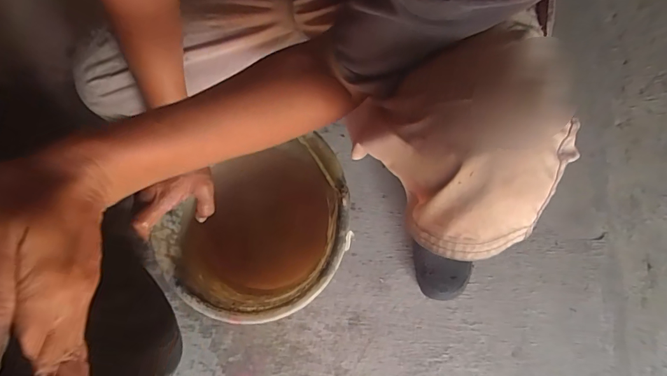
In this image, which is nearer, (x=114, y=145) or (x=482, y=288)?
(x=114, y=145)

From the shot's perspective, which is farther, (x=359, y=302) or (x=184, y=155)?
(x=359, y=302)

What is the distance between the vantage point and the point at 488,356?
0.75 m

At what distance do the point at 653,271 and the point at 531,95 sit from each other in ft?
2.48

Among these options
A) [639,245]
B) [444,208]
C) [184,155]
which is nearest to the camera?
[444,208]

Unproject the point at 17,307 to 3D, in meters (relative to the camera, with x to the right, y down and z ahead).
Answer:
(-0.167, 0.063, 0.216)

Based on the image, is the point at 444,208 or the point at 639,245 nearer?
the point at 444,208

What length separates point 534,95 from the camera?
0.869ft

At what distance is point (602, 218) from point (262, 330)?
706 mm

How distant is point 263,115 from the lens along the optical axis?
0.34 metres

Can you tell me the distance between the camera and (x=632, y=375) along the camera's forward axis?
750 millimetres

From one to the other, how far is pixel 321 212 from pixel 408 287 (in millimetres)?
219

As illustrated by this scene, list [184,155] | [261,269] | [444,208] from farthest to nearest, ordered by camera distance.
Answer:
[261,269] > [184,155] > [444,208]

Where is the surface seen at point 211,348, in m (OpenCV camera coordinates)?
(-0.220, 0.289, 0.738)

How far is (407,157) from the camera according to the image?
0.31 metres

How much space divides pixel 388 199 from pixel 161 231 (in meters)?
0.42

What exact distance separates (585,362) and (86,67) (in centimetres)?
97.6

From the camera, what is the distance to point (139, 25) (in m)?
0.43

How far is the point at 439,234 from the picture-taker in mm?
291

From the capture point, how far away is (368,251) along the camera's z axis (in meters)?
0.79

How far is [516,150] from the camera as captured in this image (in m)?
0.26

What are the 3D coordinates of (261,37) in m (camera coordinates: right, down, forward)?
(-0.099, -0.206, 0.559)

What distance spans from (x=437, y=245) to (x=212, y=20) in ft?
1.45
